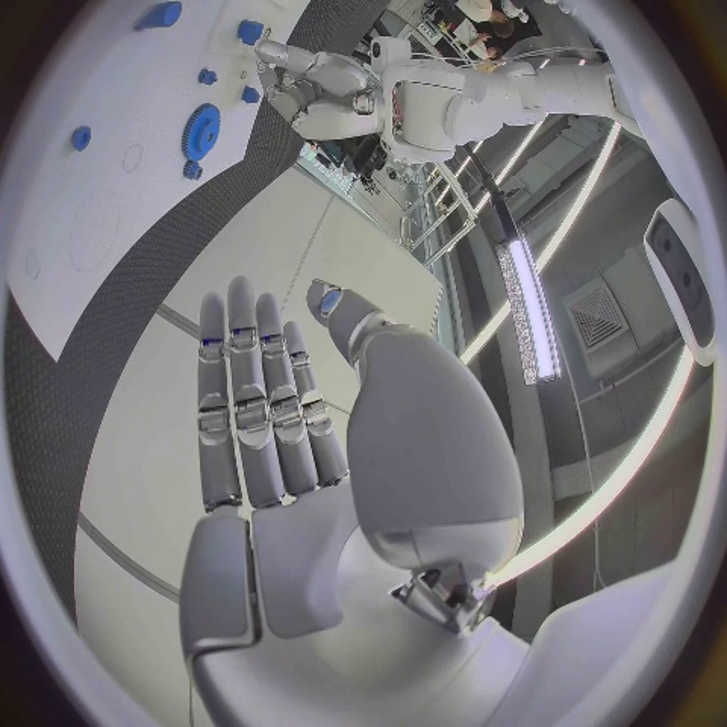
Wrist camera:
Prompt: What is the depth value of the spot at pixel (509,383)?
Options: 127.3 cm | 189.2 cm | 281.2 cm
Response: 189.2 cm

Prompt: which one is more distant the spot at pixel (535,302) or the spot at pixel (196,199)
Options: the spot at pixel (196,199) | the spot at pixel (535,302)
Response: the spot at pixel (535,302)

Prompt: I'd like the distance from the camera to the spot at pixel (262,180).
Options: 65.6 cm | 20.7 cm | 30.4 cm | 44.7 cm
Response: 44.7 cm

